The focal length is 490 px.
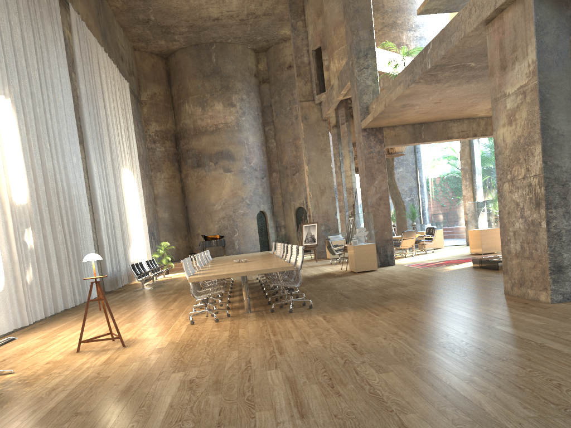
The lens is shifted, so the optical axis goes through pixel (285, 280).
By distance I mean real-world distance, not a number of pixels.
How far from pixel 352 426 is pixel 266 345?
8.71 feet

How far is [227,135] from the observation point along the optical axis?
26230 mm

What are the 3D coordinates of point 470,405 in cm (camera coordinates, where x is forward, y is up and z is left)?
(324, -83, -123)

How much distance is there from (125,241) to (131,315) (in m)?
8.70

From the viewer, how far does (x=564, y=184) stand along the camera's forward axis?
6093 millimetres

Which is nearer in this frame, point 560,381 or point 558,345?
point 560,381

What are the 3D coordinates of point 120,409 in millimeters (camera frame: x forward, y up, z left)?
(3964, -1050, 1333)

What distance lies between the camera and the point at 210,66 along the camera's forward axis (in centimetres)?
2582

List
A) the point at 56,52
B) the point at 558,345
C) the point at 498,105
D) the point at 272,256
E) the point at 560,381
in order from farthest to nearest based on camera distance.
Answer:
1. the point at 56,52
2. the point at 272,256
3. the point at 498,105
4. the point at 558,345
5. the point at 560,381

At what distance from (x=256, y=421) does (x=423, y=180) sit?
29.5m

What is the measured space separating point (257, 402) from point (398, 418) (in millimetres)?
1132

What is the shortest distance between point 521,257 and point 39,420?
611cm

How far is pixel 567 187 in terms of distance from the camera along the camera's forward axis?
240 inches

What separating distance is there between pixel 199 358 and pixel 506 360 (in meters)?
3.10

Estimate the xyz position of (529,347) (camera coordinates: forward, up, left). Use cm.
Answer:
(442, -61, -220)

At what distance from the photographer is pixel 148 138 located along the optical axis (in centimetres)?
2612

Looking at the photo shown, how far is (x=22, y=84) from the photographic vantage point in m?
10.2

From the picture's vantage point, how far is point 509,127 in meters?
6.66

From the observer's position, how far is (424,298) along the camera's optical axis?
7665mm

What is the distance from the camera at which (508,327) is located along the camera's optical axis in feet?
17.2

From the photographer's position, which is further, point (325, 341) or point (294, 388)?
point (325, 341)

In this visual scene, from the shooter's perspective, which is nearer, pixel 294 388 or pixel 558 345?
pixel 294 388

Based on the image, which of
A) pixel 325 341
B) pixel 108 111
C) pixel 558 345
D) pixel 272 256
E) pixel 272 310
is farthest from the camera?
pixel 108 111
